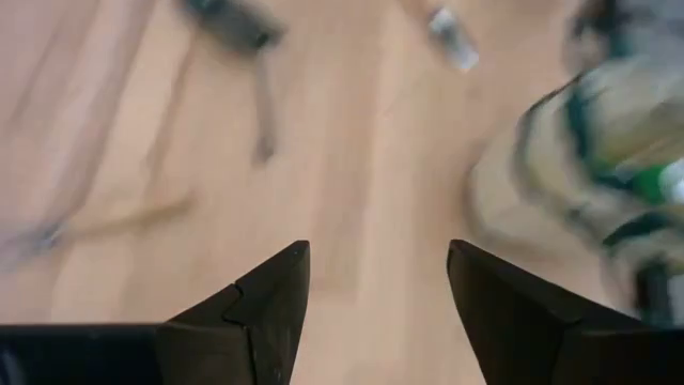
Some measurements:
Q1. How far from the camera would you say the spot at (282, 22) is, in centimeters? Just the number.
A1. 37.2

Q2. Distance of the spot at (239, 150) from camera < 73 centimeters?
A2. Yes

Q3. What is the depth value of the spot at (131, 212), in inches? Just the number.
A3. 11.4

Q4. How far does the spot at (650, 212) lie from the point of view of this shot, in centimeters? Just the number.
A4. 21.9

